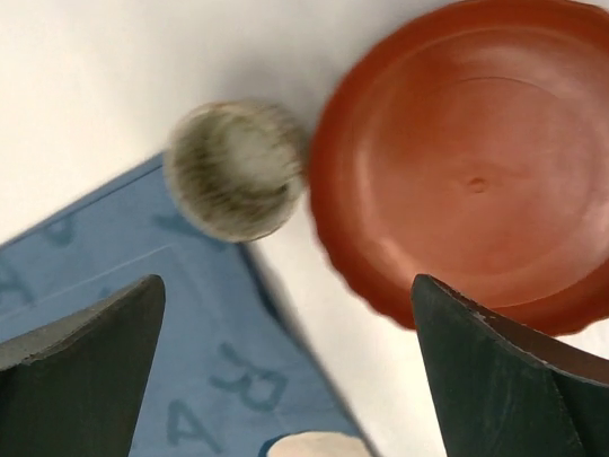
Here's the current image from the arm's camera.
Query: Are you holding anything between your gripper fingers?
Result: No, nothing is gripped.
Query: Relative to the hand, does the plate at pixel (490,160) fall on the left or right?
Result: right
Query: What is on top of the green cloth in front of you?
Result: The cloth is actually blue, not green, and the small greyish cup sits at its corner.
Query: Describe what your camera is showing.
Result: Between two dark gripper fingers, I see a reddish-brown plate, a small greyish cup and a blue patterned cloth on a white surface, with part of a pale object at the bottom edge.
